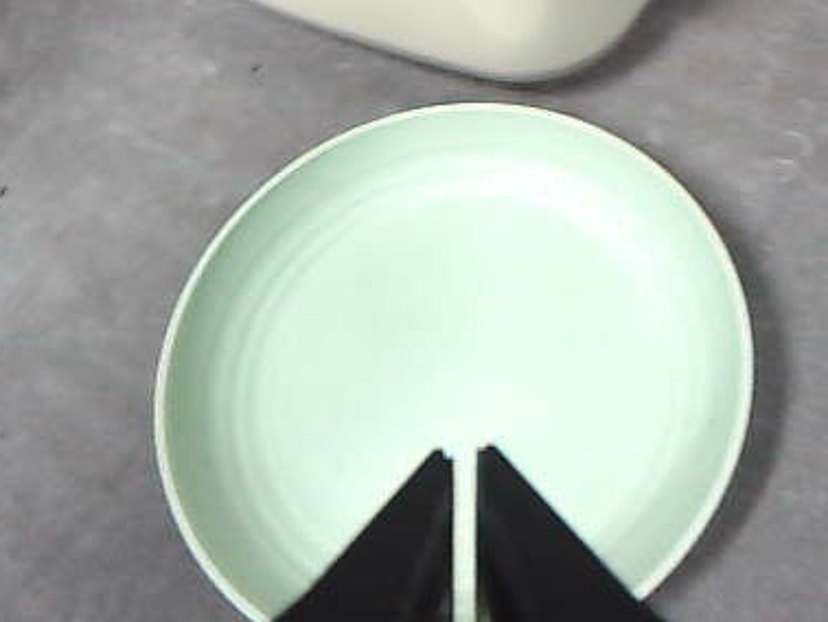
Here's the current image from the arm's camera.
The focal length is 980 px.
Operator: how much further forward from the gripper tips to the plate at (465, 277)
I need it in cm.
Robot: 23.4 cm
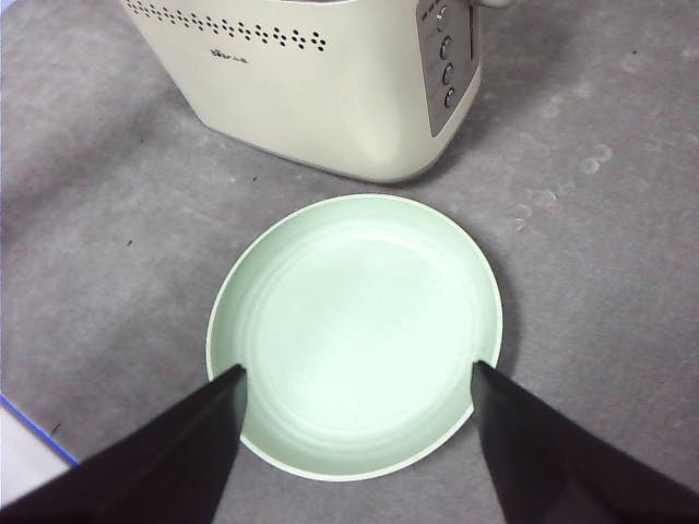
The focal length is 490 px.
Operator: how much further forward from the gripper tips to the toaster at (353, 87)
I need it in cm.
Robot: 22.0 cm
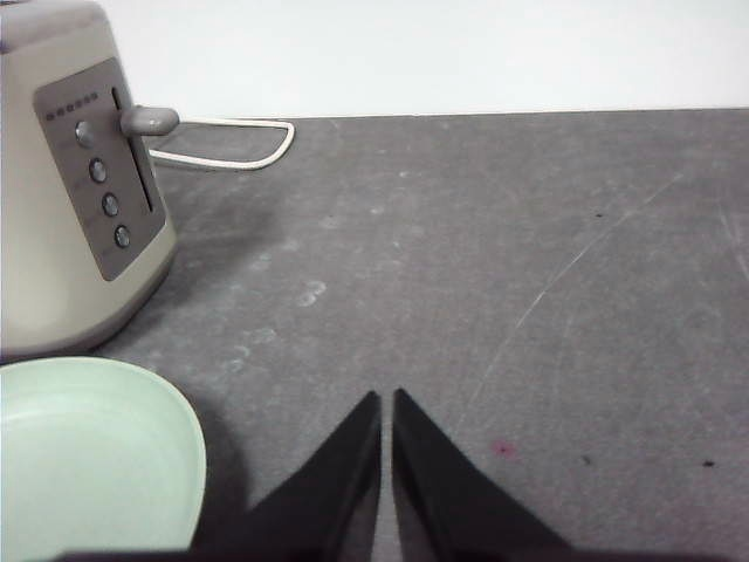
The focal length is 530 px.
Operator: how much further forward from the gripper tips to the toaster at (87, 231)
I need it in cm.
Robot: 18.0 cm
